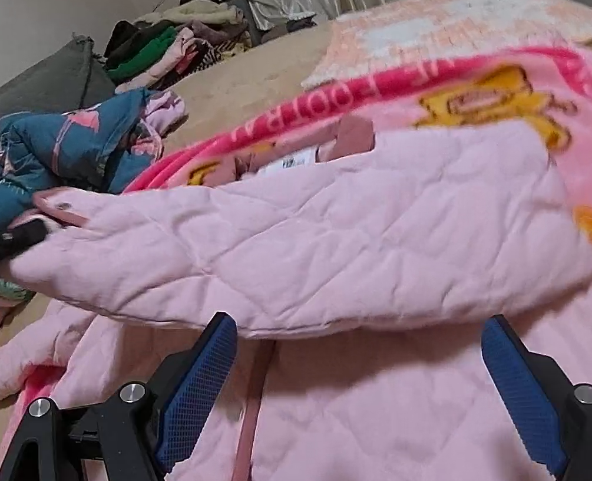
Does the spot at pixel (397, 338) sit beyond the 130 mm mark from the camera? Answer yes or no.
yes

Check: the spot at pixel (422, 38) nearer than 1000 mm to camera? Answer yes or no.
yes

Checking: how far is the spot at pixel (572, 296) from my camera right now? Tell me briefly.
170 mm.

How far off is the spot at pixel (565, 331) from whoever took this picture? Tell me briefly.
I'd estimate 160 mm.

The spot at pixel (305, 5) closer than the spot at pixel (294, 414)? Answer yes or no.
no

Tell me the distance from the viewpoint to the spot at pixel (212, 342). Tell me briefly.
It's about 100 mm away.

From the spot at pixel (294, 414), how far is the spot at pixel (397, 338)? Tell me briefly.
Around 84 mm.

